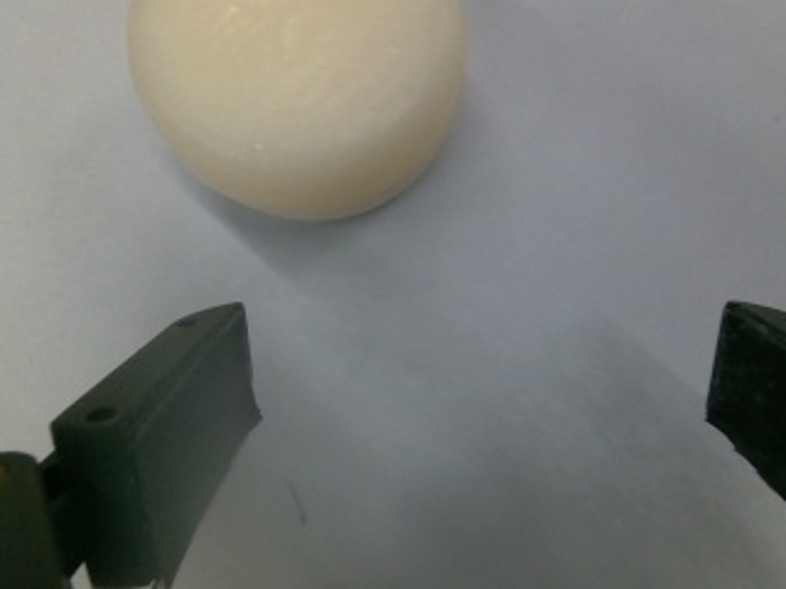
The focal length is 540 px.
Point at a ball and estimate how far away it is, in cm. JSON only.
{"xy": [298, 99], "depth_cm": 9.6}
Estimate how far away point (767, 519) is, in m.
0.123
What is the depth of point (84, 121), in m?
0.137
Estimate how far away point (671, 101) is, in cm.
13.2
